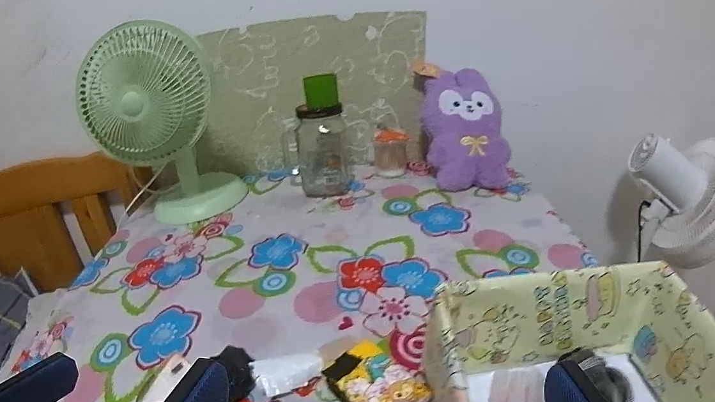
the purple plush rabbit at (466, 128), width
[centimetres] Use a full sentence. The purple plush rabbit at (466, 128) is approximately 13.2 centimetres in width.
Which object, the pale-yellow cartoon-print box at (599, 314) or the purple plush rabbit at (466, 128), has more distance to the camera? Use a full sentence. Between the pale-yellow cartoon-print box at (599, 314) and the purple plush rabbit at (466, 128), the more distant from the lens is the purple plush rabbit.
Estimate the true distance between the pale-yellow cartoon-print box at (599, 314) and the green desk fan at (146, 102). [centimetres] Use a full sentence. The pale-yellow cartoon-print box at (599, 314) and the green desk fan at (146, 102) are 55.3 centimetres apart.
For the log: distance between the purple plush rabbit at (466, 128) and the flower-print tabletop at (286, 287), in centimetres? Use a full sentence. The flower-print tabletop at (286, 287) lies at a distance from the purple plush rabbit at (466, 128) of about 36.6 centimetres.
